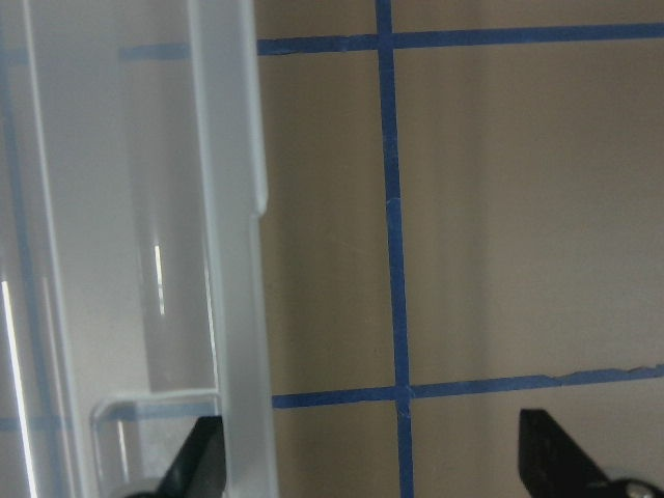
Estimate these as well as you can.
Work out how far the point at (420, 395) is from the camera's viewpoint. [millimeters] Approximately 350 millimeters.
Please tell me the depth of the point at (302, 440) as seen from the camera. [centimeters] 34.9 centimeters from the camera.
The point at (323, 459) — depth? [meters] 0.352 meters, roughly.
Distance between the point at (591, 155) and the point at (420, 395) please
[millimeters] About 208 millimeters, straight-line.
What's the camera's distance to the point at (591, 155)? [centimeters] 33.5 centimeters or so.
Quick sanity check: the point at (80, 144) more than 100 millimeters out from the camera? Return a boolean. true
